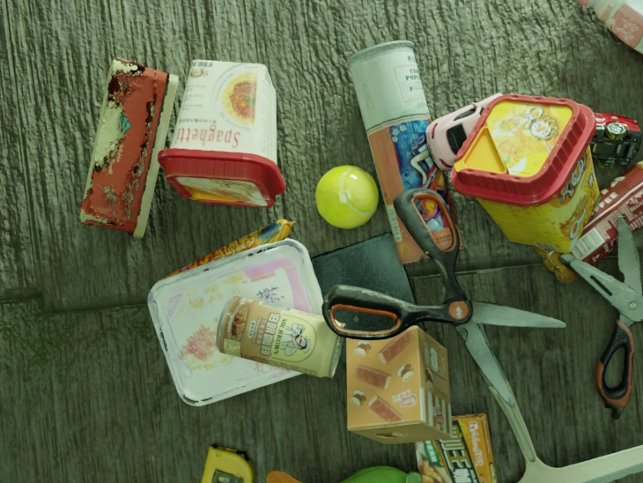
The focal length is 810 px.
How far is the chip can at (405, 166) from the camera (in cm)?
82.2
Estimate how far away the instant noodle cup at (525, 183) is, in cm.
76.7
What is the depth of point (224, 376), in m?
0.816
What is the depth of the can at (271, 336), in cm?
78.4
